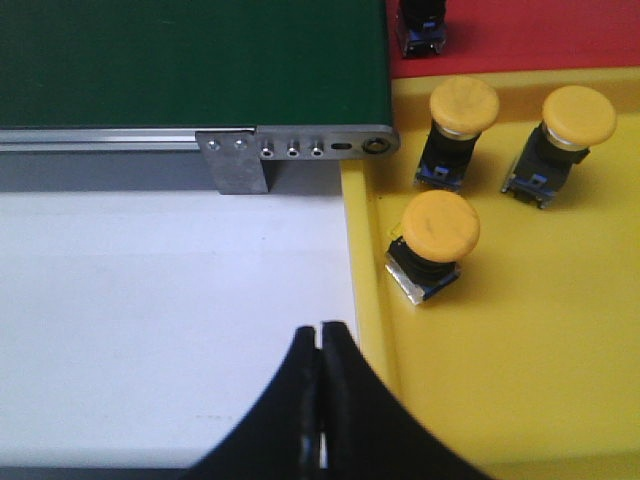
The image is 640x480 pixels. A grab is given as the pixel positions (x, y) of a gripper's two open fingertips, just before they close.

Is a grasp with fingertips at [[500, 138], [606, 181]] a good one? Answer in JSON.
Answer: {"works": true}

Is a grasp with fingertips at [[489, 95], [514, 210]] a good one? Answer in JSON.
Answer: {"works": false, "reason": "slips"}

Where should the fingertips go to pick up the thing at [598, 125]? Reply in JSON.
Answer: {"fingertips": [[512, 120], [607, 172]]}

